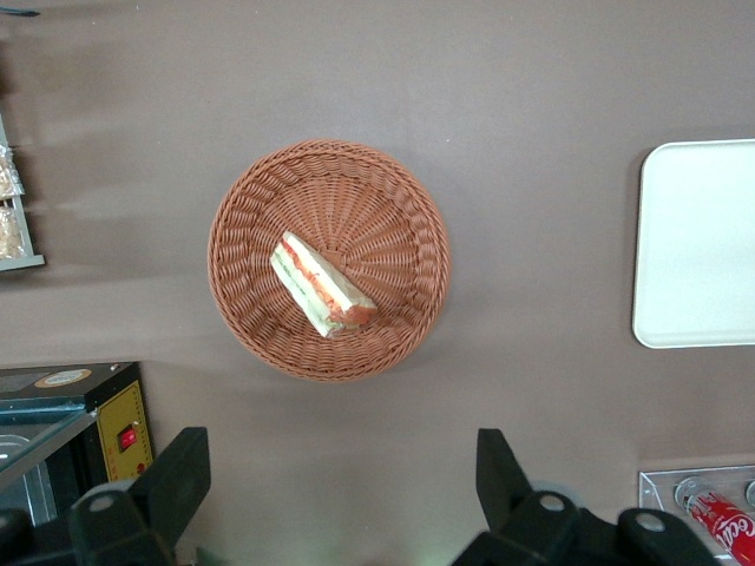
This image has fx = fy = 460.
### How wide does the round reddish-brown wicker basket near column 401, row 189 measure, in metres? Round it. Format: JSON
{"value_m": 0.29}

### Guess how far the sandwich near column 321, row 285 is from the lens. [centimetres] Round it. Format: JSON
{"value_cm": 51}

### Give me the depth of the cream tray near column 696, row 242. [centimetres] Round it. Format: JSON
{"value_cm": 59}

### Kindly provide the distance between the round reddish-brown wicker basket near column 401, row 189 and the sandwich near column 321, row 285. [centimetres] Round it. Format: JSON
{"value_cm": 15}

